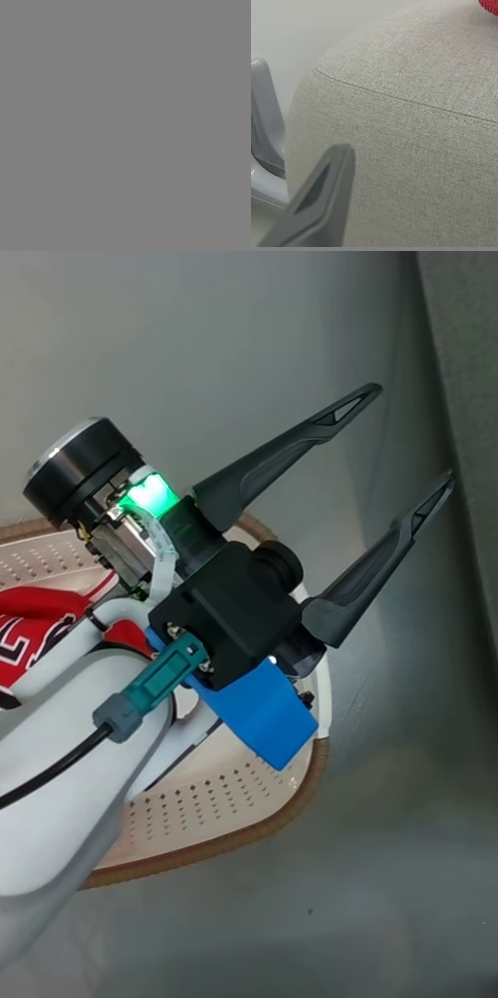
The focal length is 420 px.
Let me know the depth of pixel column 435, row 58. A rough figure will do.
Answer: 335 mm.
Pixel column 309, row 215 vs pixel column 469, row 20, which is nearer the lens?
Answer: Pixel column 309, row 215.
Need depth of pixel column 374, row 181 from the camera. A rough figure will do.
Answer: 333 mm.
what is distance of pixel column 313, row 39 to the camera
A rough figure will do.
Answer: 759 mm.
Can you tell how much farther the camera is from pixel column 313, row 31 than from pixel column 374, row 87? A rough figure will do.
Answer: 418 mm.
